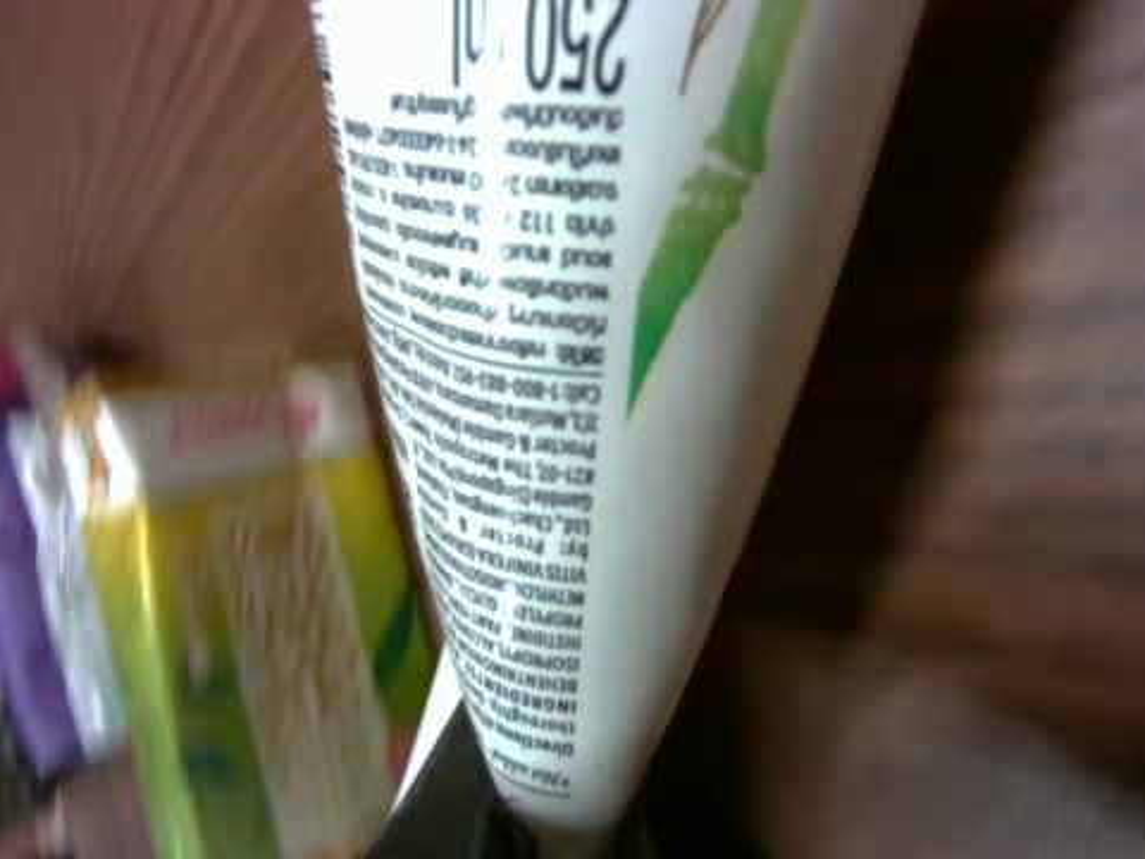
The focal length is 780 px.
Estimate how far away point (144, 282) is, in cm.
27.0
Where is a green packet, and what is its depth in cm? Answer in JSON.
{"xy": [265, 623], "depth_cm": 14.4}
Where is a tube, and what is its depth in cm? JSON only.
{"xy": [609, 151], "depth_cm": 4.6}
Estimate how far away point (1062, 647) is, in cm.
8.3
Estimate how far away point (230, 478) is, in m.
0.15
